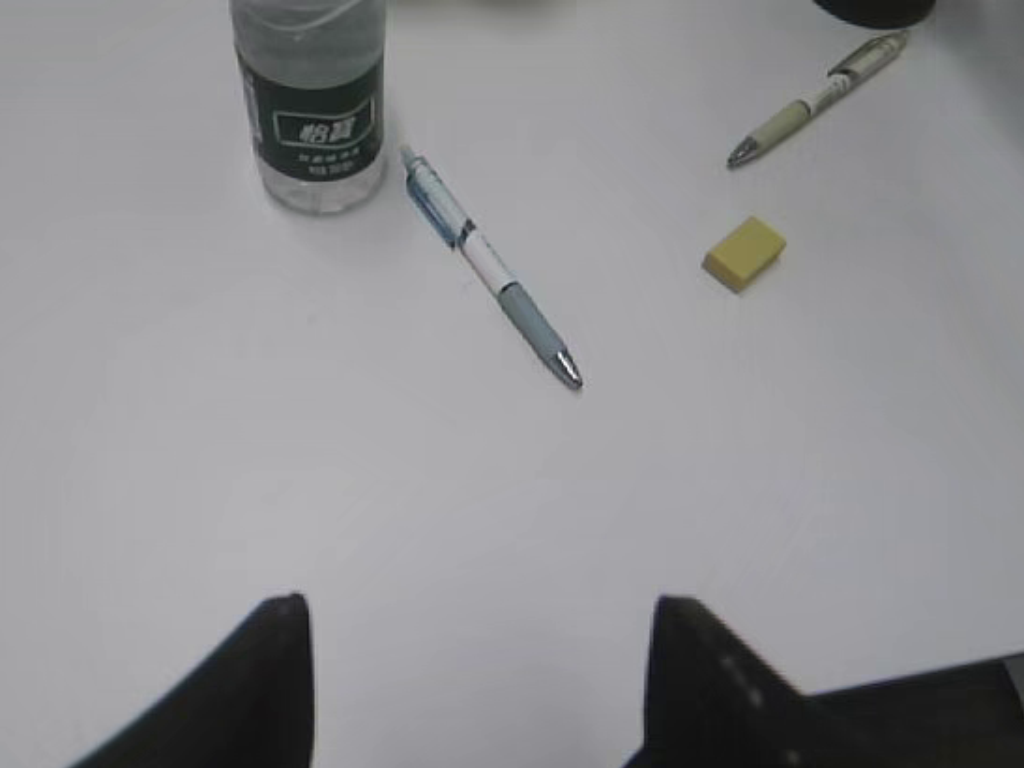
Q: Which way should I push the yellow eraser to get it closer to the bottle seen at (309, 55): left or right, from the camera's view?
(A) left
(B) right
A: (A) left
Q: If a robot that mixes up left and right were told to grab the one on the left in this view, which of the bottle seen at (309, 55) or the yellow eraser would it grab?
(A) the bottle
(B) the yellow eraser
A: (B) the yellow eraser
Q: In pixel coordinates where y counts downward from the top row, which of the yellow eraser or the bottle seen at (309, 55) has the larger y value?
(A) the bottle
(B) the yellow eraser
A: (B) the yellow eraser
